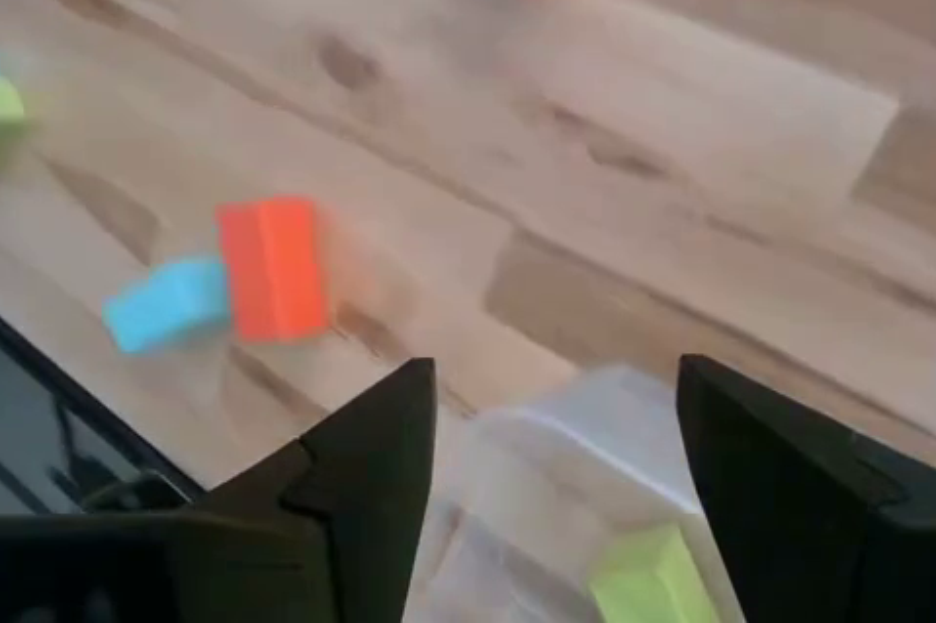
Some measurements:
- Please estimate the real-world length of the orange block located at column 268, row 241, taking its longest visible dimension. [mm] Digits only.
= 61
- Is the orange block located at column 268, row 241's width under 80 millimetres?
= Yes
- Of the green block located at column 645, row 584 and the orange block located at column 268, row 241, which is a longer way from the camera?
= orange block
